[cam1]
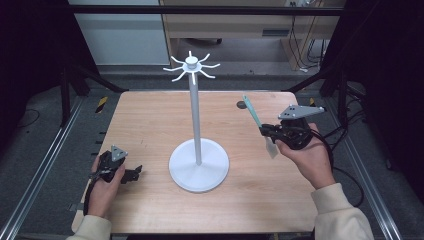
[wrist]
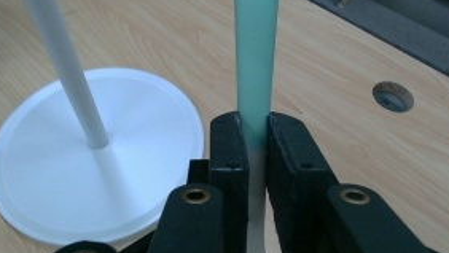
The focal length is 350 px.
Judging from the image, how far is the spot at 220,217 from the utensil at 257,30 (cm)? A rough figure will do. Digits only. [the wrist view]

4

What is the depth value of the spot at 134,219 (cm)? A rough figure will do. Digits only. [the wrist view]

30

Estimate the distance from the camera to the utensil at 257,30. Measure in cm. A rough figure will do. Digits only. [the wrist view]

8

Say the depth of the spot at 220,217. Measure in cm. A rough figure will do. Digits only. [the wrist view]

6

